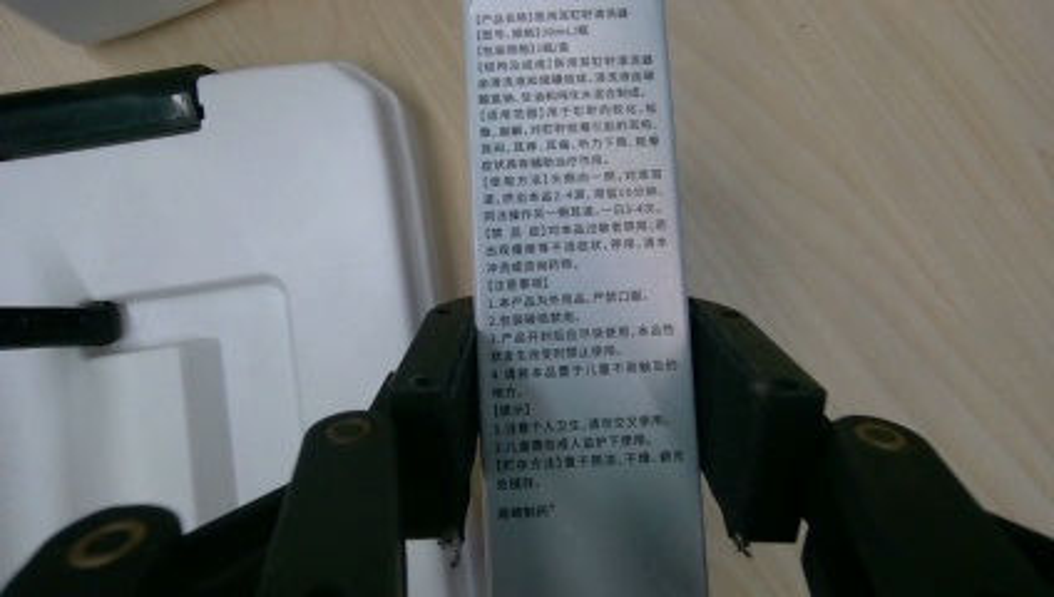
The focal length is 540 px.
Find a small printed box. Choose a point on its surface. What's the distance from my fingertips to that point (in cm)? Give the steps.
Where the fingertips would meet: at (568, 329), depth ≈ 11.2 cm
Small printed box: at (577, 249), depth ≈ 8.5 cm
Forward = object depth - fingertip depth = 8.5 - 11.2 = -2.7 cm
Right of the fingertips ≈ -0.1 cm
Down from the fingertips ≈ -1.4 cm
Distance = √(forward² + right² + down²) = √((-2.7)² + (-0.1)² + (-1.4)²) = 3.0 cm
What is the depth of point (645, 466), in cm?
8.1
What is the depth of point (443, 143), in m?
0.182
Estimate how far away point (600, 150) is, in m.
0.086
